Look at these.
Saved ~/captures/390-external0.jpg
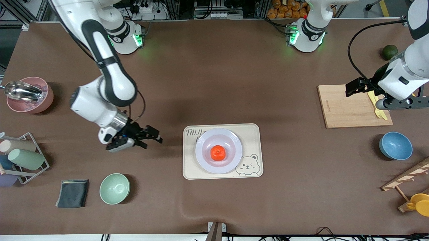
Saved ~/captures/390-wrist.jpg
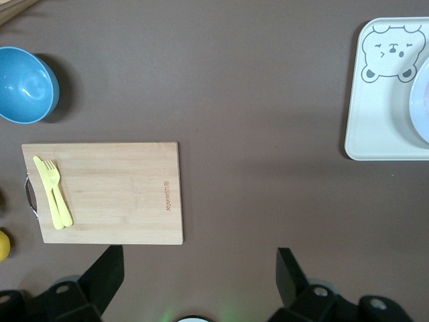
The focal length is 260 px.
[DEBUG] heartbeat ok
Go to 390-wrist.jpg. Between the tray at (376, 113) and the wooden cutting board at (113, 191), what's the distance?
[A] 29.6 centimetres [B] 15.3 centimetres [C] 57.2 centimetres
C
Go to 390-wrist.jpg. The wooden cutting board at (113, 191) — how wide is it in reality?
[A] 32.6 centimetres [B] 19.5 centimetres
A
